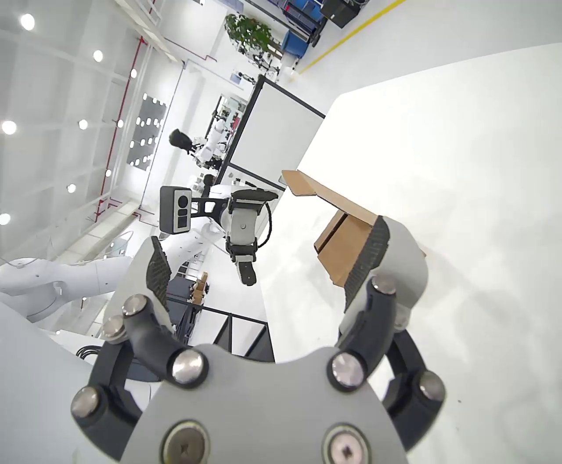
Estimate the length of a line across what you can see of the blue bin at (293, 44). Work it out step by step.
Actual size ≈ 49.0 cm
Opposite edges: (283, 39), (306, 50)
Size in the image = sqrt((306 - 283)^2 + (50 - 39)^2) = 25 px
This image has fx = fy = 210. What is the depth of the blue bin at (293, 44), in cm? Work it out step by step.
Distance = focal length * actual size / size in the image = 210 * 49.0 / 25 = 411.6 cm
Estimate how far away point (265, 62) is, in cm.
463.8
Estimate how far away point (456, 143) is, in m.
0.241
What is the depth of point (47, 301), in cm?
42.4
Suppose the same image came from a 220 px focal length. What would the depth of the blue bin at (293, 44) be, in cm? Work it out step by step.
Distance = focal length * actual size / size in the image = 220 * 49.0 / 25 = 431.2 cm
